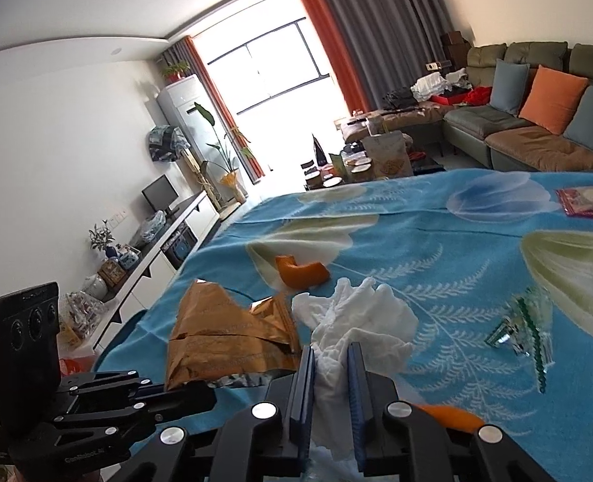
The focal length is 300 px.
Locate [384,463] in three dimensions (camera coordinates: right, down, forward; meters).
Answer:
(0.021, 0.055, 0.056)

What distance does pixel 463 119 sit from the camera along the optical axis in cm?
154.0

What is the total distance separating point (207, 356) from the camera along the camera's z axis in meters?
0.17

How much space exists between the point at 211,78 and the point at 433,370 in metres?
3.76

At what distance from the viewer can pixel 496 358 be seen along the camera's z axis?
127mm

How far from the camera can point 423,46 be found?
101.95 inches

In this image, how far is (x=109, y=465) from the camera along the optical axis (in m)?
0.09

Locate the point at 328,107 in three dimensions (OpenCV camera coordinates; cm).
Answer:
(37.0, -171.8, 352.5)

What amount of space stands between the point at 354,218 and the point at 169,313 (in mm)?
242

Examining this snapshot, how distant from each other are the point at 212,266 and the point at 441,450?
35.3 centimetres

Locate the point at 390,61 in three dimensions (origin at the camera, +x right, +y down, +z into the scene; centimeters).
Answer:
(96.9, -205.2, 277.7)

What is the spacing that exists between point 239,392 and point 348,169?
42.53 inches

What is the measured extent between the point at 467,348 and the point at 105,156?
2.76 m

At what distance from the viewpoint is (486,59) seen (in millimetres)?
1720

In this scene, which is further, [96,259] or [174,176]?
[174,176]

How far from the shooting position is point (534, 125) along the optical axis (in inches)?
44.02

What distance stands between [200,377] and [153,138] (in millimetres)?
3137

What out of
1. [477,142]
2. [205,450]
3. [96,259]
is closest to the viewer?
[205,450]

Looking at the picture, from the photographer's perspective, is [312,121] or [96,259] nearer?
[96,259]

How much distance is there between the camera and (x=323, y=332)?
0.13m

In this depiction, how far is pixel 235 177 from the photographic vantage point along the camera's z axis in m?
3.22

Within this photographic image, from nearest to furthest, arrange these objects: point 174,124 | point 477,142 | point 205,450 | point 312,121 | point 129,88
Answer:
1. point 205,450
2. point 477,142
3. point 129,88
4. point 174,124
5. point 312,121

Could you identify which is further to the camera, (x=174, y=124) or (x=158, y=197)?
(x=174, y=124)
